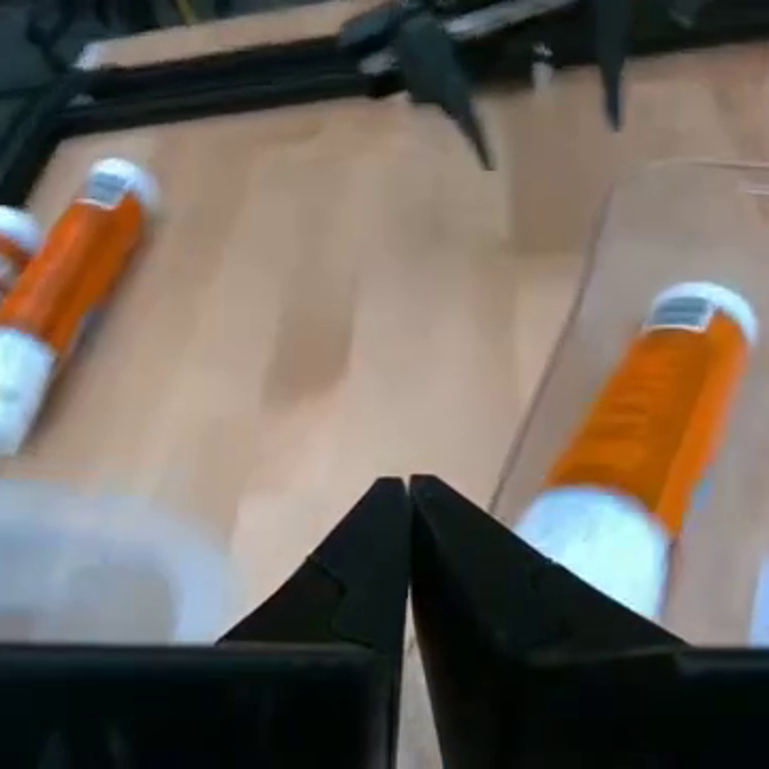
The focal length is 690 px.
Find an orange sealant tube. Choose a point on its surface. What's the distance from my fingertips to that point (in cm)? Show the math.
Where the fingertips would meet: pixel (409, 511), depth ≈ 11.0 cm
Orange sealant tube: pixel (603, 522), depth ≈ 20.5 cm
Ahead = object depth − fingertip depth = 20.5 − 11.0 = 9.5 cm
Right of the fingertips ≈ 6.6 cm
Down from the fingertips ≈ 2.0 cm
Distance = √(ahead² + right² + down²) = √(9.5² + 6.6² + 2.0²) = 11.7 cm
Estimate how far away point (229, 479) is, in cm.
36.3
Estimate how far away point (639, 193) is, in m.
0.431
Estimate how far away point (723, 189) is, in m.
0.418
